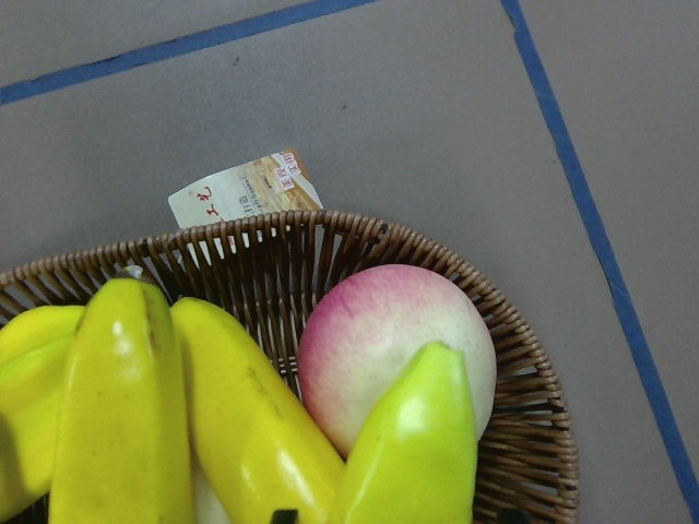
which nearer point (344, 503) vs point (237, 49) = point (344, 503)
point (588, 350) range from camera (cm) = 26.8
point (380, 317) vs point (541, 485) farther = point (541, 485)
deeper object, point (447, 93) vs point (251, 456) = point (447, 93)
